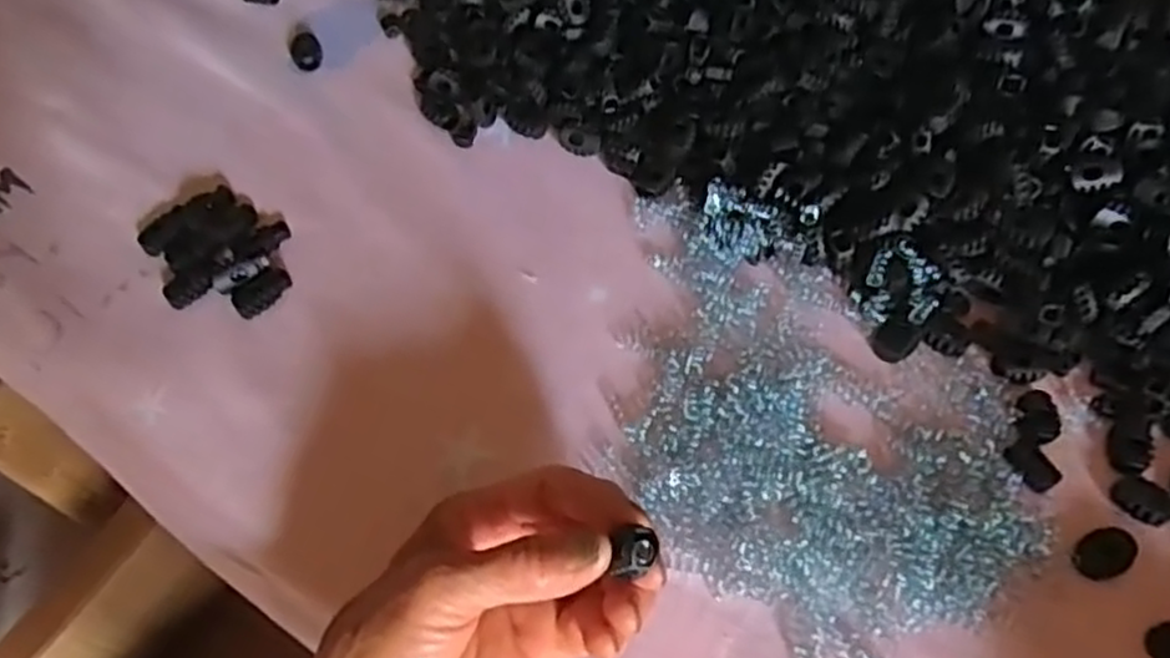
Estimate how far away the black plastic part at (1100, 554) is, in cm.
33.4
